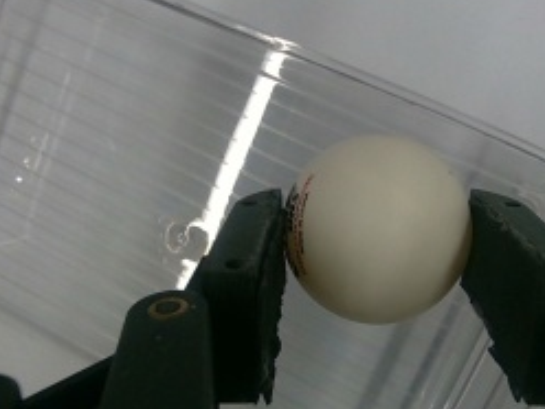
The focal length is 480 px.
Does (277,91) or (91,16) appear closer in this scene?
(277,91)

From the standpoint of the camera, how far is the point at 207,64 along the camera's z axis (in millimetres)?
202

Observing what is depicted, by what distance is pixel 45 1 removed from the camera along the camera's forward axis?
22.4cm

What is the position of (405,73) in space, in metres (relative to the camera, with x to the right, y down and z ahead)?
(0.052, -0.051, 0.179)

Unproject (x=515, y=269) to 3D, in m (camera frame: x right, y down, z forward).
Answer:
(0.036, 0.010, 0.066)

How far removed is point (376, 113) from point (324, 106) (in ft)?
0.070

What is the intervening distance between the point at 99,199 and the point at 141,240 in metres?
0.027

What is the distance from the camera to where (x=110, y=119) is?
8.57 inches

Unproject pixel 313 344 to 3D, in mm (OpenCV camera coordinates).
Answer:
(17, 58, 199)

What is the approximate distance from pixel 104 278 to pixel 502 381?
0.577 feet

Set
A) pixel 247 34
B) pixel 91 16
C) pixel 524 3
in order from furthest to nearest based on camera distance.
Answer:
1. pixel 91 16
2. pixel 247 34
3. pixel 524 3

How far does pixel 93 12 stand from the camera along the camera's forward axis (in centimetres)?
21.7

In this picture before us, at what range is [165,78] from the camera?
0.208m

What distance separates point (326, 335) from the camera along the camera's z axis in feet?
0.647

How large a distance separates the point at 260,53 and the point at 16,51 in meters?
0.115

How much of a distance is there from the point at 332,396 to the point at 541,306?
0.510 ft

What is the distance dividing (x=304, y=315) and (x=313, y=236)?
0.125m

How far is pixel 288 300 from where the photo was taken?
20.1 centimetres

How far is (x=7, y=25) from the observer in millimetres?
230

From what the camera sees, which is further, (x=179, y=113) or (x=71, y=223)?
(x=71, y=223)

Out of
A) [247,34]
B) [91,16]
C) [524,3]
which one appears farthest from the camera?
[91,16]

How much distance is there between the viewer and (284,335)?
0.203 metres
